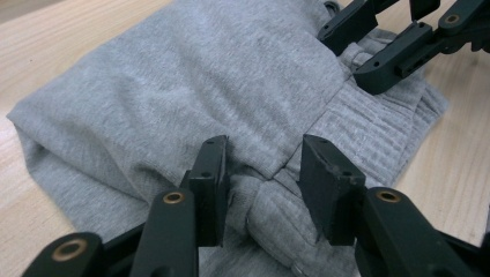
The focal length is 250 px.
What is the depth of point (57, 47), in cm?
18.4
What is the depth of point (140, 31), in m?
0.163
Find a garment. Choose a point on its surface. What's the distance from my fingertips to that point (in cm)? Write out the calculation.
Where the fingertips would meet: pixel (266, 155), depth ≈ 11.4 cm
Garment: pixel (371, 139), depth ≈ 10.9 cm
Forward = object depth - fingertip depth = 10.9 - 11.4 = -0.5 cm
Right of the fingertips ≈ 4.6 cm
Down from the fingertips ≈ -0.7 cm
Straight-line distance = sqrt(forward^2 + right^2 + down^2) = sqrt((-0.5)^2 + 4.6^2 + (-0.7)^2) = 4.7 cm
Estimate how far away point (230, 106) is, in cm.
11.4
